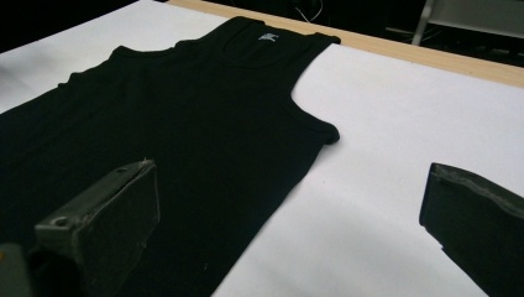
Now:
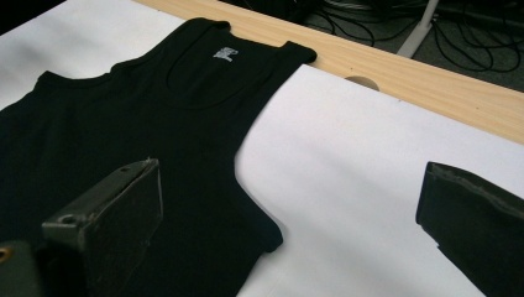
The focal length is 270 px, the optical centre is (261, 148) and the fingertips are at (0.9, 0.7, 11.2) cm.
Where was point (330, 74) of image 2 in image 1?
[355, 49]
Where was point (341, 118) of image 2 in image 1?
[369, 72]
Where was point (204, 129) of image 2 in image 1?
[261, 78]
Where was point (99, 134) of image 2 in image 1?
[173, 83]
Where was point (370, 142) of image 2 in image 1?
[394, 85]
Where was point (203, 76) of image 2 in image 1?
[253, 49]
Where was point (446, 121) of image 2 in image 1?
[451, 73]
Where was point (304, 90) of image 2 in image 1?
[337, 57]
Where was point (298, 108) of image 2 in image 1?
[334, 67]
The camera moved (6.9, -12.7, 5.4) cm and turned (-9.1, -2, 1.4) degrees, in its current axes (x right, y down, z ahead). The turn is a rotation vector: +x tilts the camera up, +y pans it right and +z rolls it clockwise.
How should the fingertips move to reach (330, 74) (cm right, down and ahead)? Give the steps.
Match in image 1: (355, 49)
Lens distortion: small
Corrected for the turn = (355, 49) rotated by (9.1, 2, -1.4) degrees = (370, -8)
Shift in y = -8 - 74 = -82 px
Pixels from centre = -8 - 148 = -156 px
Depth = (focal length × move down - pixels from centre × move ahead) / shift = (270 × (-12.7) - (-156) × 5.4) / (-82) = (-3429 - (-842.4)) / (-82) = -2586.6 / (-82) = 31.5 cm
Right of the camera = (x - centre x) × depth / focal length = (330 - 261) × 31.5 / 270 = 8.1 cm
Down from the camera = (y - centre y) × depth / focal length = (74 - 148) × 31.5 / 270 = -8.6 cm
From the fingertips = (right, down, depth) - fingertips = (8.1, -8.6, 31.5) - (0.9, 0.7, 11.2) = (7.2, -9.3, 20.3) cm
If I closed now, would that point be between the fingertips? no
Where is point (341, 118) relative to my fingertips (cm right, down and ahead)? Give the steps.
Match in image 1: (369, 72)
Lens distortion: small
Corrected for the turn = (369, 72) rotated by (9.1, 2, -1.4) degrees = (385, 18)
Shift in y = 18 - 118 = -100 px
Pixels from centre = 18 - 148 = -130 px
Depth = (focal length × move down - pixels from centre × move ahead) / shift = (270 × (-12.7) - (-130) × 5.4) / (-100) = (-3429 - (-702)) / (-100) = -2727 / (-100) = 27.3 cm
Right of the camera = (x - centre x) × depth / focal length = (341 - 261) × 27.3 / 270 = 8.1 cm
Down from the camera = (y - centre y) × depth / focal length = (118 - 148) × 27.3 / 270 = -3.0 cm
From the fingertips = (right, down, depth) - fingertips = (8.1, -3.0, 27.3) - (0.9, 0.7, 11.2) = (7.2, -3.7, 16.1) cm
If I closed now, would that point be between the fingertips? no
